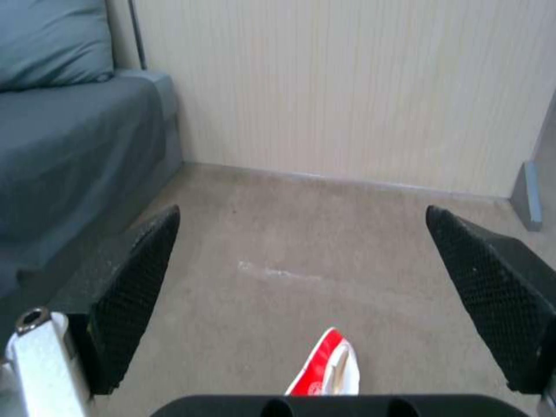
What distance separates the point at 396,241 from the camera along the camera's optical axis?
0.837 meters

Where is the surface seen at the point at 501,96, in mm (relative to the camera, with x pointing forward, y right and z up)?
(838, 670, 251)

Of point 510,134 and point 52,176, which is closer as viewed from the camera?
point 52,176

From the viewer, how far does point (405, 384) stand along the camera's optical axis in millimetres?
546

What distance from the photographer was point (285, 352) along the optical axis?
592 mm

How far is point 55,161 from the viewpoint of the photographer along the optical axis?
61.6 centimetres

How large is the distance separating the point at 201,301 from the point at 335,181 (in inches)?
24.11

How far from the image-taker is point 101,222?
743mm

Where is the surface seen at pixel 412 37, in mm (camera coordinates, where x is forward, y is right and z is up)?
(831, 397, 378)

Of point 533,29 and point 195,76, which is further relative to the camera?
point 195,76

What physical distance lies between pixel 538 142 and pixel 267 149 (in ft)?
2.890

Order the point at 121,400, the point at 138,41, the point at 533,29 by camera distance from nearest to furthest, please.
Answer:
the point at 121,400 < the point at 533,29 < the point at 138,41

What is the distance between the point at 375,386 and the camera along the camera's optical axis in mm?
547

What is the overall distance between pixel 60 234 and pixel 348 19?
0.876m

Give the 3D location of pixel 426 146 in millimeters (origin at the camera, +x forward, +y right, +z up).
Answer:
(957, 504, 157)

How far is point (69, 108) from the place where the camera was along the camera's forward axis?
73.4 centimetres

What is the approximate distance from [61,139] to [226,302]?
1.540 ft

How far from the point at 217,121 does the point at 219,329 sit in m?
0.661

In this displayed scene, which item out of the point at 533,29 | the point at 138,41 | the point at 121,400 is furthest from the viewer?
the point at 138,41

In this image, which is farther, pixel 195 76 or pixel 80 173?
pixel 195 76

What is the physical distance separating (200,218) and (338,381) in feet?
1.993

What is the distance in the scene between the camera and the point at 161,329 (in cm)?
64.0

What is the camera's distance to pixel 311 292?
0.706 meters
